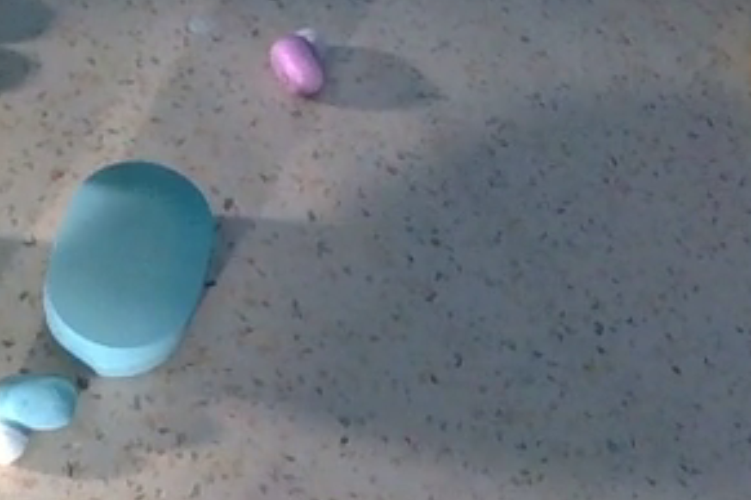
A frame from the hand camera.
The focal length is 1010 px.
- In the picture, would the small blue earbud seen at 29,405 be moved right or left to get to the lilac earbud seen at 300,63?
= right
- The blue case seen at 127,266 stays where it is. Does the lilac earbud seen at 300,63 need to be moved left or right to reach it?
= left
- Does the blue case seen at 127,266 have a width above 30 mm? Answer yes or no.
= yes
- vertically in the picture, does the blue case seen at 127,266 go down or up to reach the lilac earbud seen at 300,63?
= up
- To place the blue case seen at 127,266 at the small blue earbud seen at 29,405, would a person move it down or up in the picture?
= down
